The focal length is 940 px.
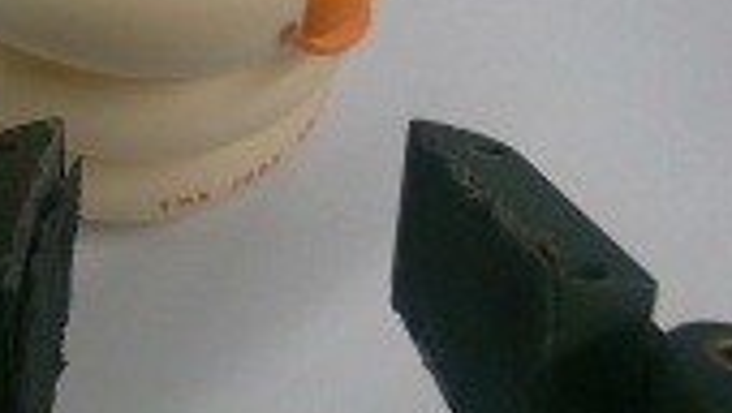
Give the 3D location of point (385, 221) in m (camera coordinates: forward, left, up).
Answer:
(0.244, -0.004, -0.004)

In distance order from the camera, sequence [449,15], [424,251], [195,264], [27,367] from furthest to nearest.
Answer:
[449,15] > [195,264] > [424,251] > [27,367]

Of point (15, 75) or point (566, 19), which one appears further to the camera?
point (566, 19)

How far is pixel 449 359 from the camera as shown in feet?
0.309

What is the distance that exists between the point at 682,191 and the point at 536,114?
0.139 ft

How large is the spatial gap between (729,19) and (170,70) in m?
0.206

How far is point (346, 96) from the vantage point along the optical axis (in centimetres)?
25.5

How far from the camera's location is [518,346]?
0.082 m

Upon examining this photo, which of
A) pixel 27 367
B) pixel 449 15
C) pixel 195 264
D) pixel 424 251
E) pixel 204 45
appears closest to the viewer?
pixel 27 367

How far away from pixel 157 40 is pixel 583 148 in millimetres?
153

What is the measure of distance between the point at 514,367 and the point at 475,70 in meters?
0.195

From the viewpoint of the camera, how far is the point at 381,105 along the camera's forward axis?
0.844ft

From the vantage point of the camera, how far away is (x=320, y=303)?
0.756ft

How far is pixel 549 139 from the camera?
10.53 inches

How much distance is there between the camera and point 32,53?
15.0 cm

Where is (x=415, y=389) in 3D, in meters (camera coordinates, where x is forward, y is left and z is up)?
(0.229, -0.010, -0.042)

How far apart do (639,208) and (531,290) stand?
0.194 m

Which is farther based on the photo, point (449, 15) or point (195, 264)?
point (449, 15)

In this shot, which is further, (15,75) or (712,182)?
(712,182)

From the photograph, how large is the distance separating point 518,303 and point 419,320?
1.9cm

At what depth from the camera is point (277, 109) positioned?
188mm

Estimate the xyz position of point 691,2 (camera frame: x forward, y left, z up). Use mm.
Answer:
(301, -94, 62)

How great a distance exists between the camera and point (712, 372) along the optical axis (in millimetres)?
75
